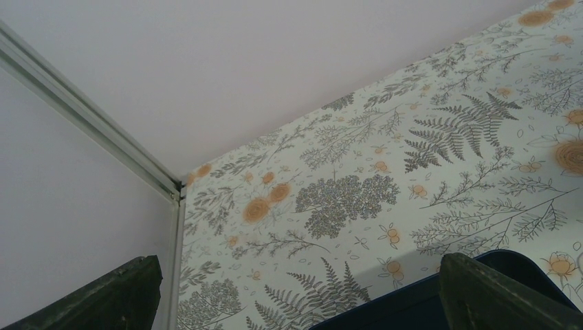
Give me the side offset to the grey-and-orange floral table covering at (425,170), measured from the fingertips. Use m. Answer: I need to move sideways to line up with the grey-and-orange floral table covering at (425,170), and the move is 0.151 m to the right.
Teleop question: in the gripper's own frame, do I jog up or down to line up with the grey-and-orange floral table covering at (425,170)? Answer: To aim directly at the grey-and-orange floral table covering at (425,170), the end effector must shift, in its own frame, down.
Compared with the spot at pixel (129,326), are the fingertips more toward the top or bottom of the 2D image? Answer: The fingertips are closer to the top edge than the spot at pixel (129,326).
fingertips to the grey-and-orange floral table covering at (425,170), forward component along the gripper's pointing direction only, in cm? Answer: The grey-and-orange floral table covering at (425,170) lies ahead of the gripper tips, along the gripper axis, by 24.2 cm.
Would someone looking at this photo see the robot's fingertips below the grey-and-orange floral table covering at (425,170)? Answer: Yes.
